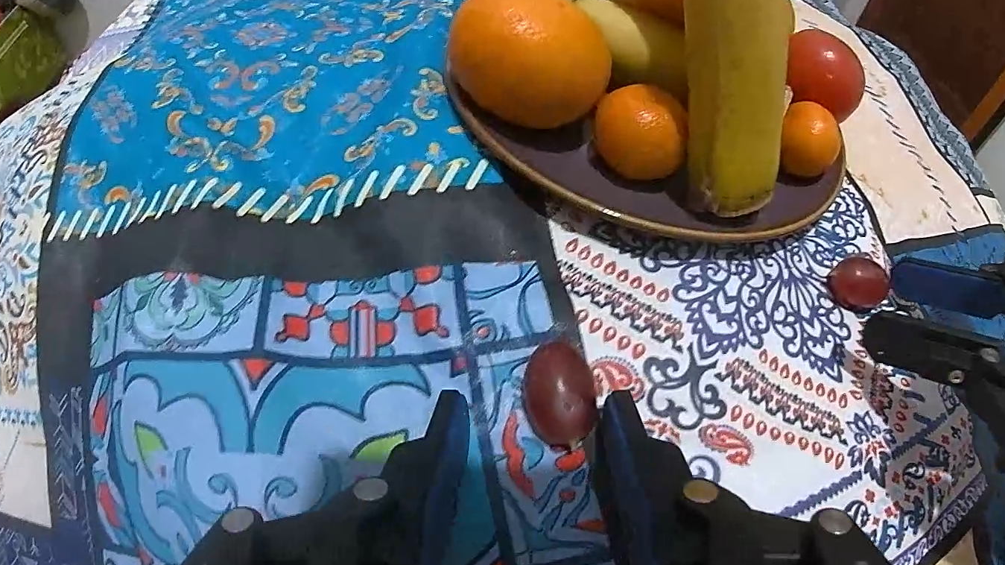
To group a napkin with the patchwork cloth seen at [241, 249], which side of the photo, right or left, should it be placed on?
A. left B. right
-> A. left
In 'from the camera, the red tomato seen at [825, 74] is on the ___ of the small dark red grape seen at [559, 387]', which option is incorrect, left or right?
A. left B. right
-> A. left
